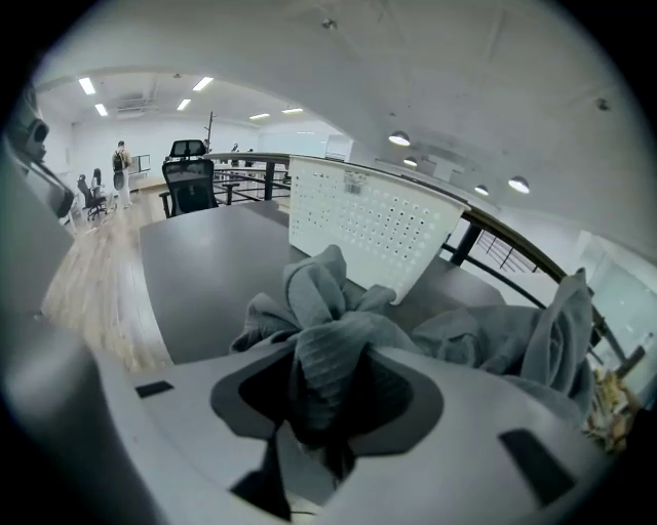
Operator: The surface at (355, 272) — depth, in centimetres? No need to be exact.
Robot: 32 centimetres or so.
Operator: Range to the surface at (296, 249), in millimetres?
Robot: 383 millimetres or so.
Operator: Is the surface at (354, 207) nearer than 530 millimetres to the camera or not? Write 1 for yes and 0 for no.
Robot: 1
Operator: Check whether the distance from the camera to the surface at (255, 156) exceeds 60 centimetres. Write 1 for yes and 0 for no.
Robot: 1
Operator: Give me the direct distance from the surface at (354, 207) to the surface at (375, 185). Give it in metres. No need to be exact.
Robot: ~0.05 metres
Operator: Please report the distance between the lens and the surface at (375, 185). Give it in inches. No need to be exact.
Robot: 9 inches from the camera.
